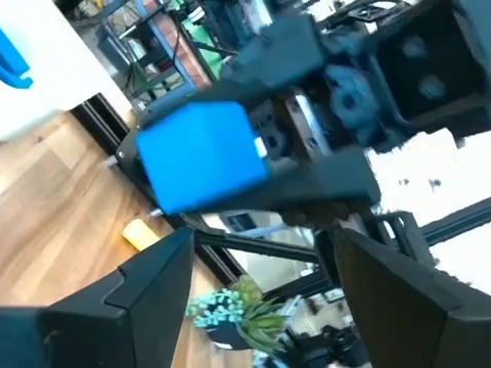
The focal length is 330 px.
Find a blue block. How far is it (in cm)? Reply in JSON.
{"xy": [203, 163], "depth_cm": 10.8}
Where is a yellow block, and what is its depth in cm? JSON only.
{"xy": [139, 234], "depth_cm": 44.3}
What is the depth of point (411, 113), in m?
0.152
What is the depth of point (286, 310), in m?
0.655
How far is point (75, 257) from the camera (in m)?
0.350
